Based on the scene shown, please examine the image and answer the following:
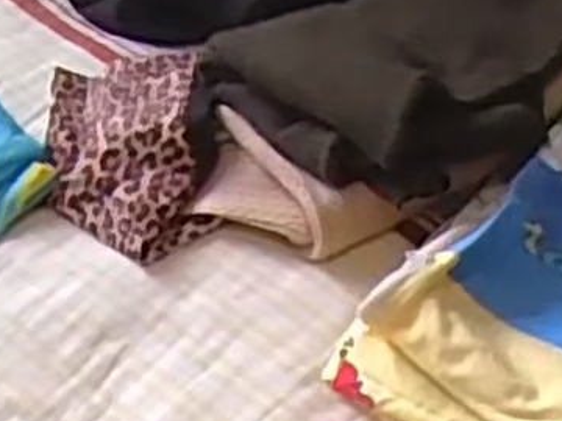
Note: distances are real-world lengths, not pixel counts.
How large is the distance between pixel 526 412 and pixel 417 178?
16.8 cm

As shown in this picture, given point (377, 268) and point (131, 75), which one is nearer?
point (377, 268)

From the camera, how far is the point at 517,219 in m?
0.65

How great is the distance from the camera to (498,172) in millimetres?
725

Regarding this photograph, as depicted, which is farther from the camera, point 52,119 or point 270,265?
point 52,119

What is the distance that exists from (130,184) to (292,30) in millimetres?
141

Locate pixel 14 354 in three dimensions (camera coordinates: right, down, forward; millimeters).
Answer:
(-154, 84, 674)

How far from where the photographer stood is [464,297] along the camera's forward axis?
2.036 ft

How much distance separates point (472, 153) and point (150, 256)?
209 mm

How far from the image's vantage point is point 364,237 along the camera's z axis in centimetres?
70.6

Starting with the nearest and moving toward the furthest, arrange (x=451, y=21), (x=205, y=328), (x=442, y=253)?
(x=442, y=253)
(x=205, y=328)
(x=451, y=21)

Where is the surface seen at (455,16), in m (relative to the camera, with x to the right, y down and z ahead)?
(0.117, -0.130, 0.762)

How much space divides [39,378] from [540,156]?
331 mm

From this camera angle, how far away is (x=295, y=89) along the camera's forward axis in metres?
0.69

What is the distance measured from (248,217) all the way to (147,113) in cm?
10.0

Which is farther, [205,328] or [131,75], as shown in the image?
[131,75]

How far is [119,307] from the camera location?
0.69 metres

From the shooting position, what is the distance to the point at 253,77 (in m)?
0.72

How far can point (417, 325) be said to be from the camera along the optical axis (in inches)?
23.21

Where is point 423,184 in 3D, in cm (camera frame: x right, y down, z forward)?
(8.6, -1.5, 68.1)

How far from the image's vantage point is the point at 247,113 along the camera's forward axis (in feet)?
2.40

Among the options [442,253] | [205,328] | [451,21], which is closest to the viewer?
[442,253]

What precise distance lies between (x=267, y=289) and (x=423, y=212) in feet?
0.37
